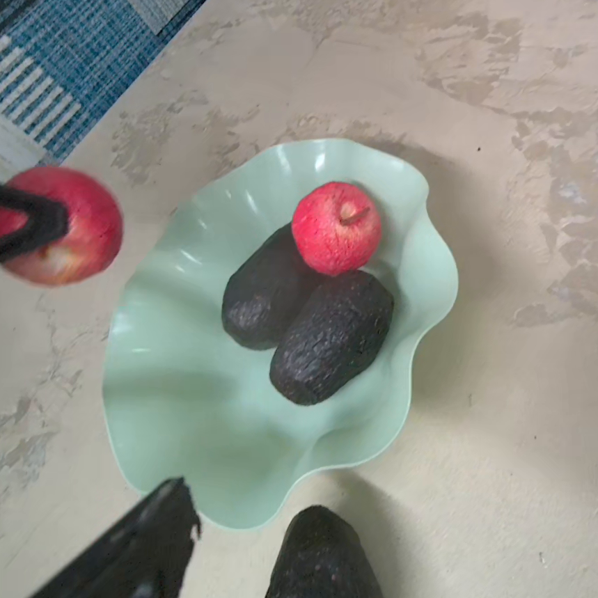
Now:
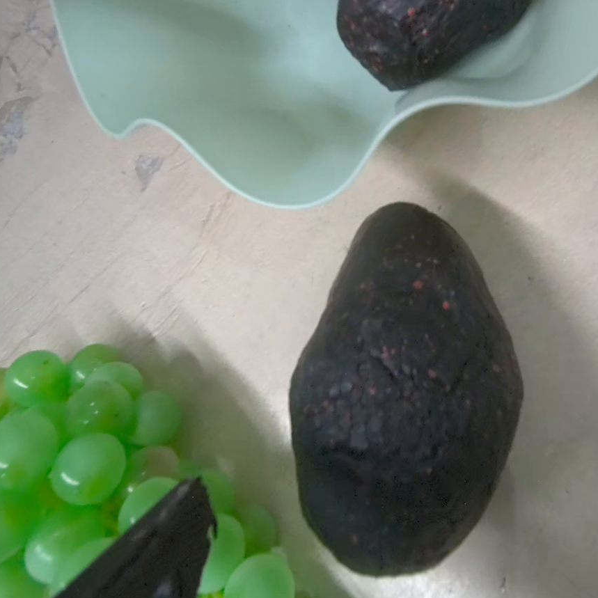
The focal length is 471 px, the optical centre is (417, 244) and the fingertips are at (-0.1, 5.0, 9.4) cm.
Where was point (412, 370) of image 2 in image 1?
out of view
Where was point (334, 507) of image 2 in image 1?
out of view
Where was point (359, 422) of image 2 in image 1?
out of view
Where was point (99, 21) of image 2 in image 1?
[129, 411]
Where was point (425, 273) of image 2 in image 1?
[322, 558]
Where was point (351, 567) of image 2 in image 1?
out of view
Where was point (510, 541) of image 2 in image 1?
out of view
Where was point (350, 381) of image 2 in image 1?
out of view
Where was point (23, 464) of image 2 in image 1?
out of view
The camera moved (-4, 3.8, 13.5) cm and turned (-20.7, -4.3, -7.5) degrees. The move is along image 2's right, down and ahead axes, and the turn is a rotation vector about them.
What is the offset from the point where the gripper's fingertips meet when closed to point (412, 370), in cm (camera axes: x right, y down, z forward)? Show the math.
In image 1: out of view, so can't triangulate
Estimated depth ≈ 10.7 cm
Right of the camera ≈ -0.1 cm
Down from the camera ≈ 2.7 cm
Offset = (right, down, depth) - fingertips = (-0.1, 2.7, 10.7) - (-0.1, 5.0, 9.4) = (0.0, -2.3, 1.3) cm
Would the fingertips close on that exact spot? no
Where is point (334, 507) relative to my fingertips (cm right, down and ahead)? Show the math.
In image 1: out of view, so can't triangulate
Estimated depth ≈ 10.8 cm
Right of the camera ≈ -1.9 cm
Down from the camera ≈ 5.6 cm
Offset = (right, down, depth) - fingertips = (-1.9, 5.6, 10.8) - (-0.1, 5.0, 9.4) = (-1.8, 0.6, 1.4) cm
Would the fingertips close on that exact spot? maybe
